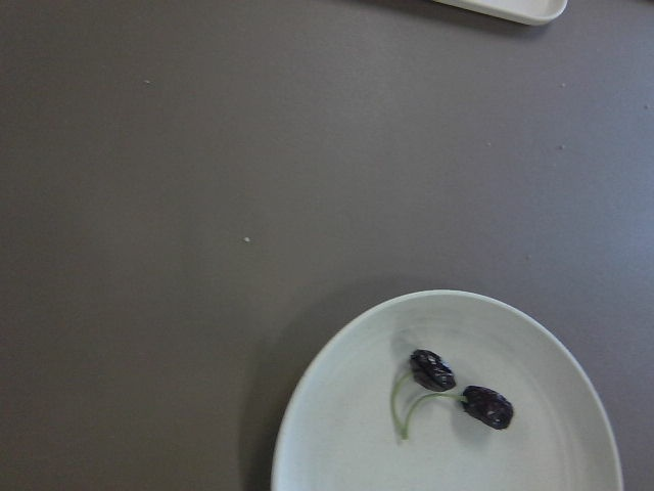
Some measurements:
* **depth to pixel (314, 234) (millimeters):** 286
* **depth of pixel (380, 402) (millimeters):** 266
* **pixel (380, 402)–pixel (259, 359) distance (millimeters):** 72
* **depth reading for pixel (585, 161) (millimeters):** 338
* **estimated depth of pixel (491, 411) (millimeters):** 267
